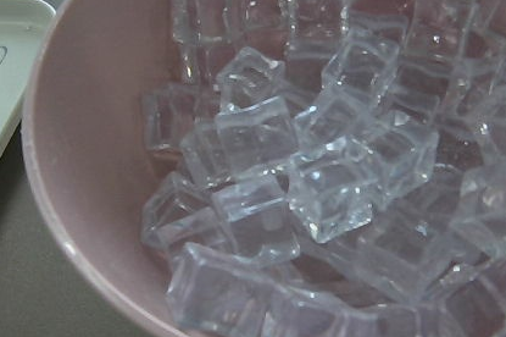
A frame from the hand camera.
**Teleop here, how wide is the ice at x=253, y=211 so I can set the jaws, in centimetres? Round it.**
2 centimetres wide.

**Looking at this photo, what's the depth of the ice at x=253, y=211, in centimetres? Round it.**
I'd say 18 centimetres.

